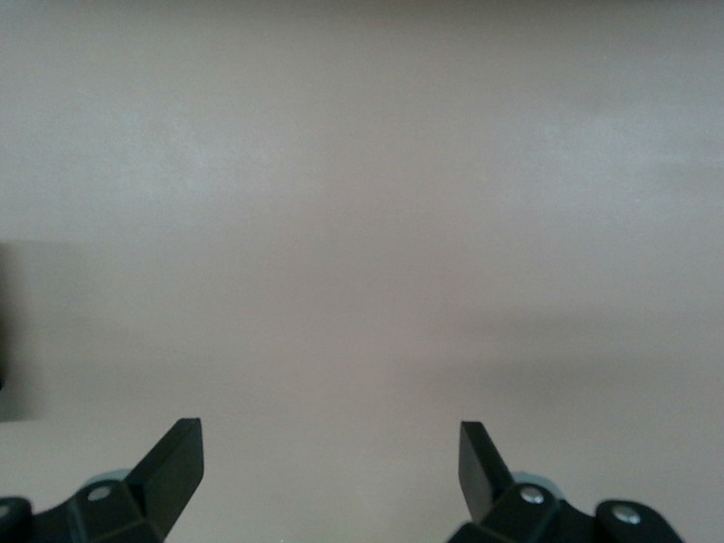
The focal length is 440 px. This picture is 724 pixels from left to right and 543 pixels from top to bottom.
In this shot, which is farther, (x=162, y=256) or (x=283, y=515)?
(x=283, y=515)

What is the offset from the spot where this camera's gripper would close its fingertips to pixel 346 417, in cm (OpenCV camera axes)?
(-1.5, 14.5, 45.3)

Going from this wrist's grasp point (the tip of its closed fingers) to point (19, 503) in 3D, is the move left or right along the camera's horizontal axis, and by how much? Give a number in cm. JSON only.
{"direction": "left", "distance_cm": 8.3}

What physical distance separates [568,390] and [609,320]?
0.114 metres

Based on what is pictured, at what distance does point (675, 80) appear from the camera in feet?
1.861

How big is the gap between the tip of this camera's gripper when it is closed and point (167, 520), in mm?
62

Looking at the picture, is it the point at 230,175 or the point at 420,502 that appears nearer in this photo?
the point at 230,175

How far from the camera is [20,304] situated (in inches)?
23.23

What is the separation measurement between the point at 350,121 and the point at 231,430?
17.92 inches

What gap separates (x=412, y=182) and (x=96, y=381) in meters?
0.515

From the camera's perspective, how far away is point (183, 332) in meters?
0.598

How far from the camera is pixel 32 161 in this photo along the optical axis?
1.861 ft

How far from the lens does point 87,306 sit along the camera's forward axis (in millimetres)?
592

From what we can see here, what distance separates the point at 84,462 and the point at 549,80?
2.714 feet

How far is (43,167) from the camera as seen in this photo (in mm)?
568

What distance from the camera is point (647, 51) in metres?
0.562

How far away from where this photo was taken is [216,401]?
61.1cm

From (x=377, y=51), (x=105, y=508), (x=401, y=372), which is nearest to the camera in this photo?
(x=105, y=508)

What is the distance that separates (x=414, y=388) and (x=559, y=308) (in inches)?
9.02

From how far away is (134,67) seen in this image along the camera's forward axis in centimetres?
55.5

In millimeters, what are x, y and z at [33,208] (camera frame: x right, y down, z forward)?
(-440, -86, 575)

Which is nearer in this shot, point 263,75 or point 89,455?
point 263,75

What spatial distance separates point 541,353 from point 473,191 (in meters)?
0.245

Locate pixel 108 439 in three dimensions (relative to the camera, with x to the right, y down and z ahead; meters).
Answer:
(-0.365, 0.236, 0.616)

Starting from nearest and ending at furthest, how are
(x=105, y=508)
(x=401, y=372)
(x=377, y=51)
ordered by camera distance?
1. (x=105, y=508)
2. (x=377, y=51)
3. (x=401, y=372)

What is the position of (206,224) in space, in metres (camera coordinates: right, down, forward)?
(-0.211, -0.065, 0.581)

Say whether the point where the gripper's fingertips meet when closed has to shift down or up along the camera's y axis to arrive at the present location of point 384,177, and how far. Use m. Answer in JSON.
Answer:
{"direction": "up", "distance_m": 0.186}
